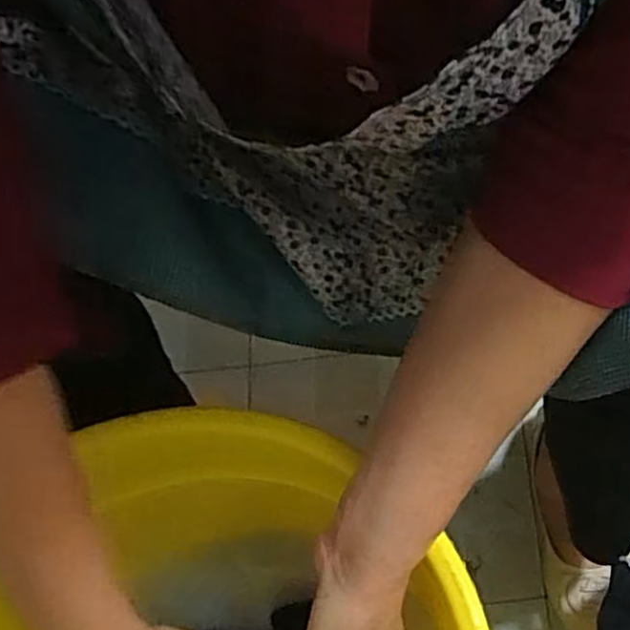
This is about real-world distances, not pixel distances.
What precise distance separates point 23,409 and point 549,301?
246 millimetres

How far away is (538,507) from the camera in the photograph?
0.67m

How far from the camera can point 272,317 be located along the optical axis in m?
0.48

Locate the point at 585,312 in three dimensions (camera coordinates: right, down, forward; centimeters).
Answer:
(11.9, -0.2, 29.6)

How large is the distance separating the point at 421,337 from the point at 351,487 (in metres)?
0.09

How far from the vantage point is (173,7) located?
0.919ft

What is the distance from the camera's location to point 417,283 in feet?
1.38

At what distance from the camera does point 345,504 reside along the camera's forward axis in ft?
1.17

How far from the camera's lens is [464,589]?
1.134 ft

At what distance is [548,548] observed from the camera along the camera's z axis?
2.094 ft

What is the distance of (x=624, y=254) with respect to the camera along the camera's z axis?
10.83 inches

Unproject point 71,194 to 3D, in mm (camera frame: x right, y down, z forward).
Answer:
(-115, -54, 418)

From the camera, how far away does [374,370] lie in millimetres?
809

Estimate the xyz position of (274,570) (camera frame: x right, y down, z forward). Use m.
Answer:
(-0.033, 0.212, 0.572)
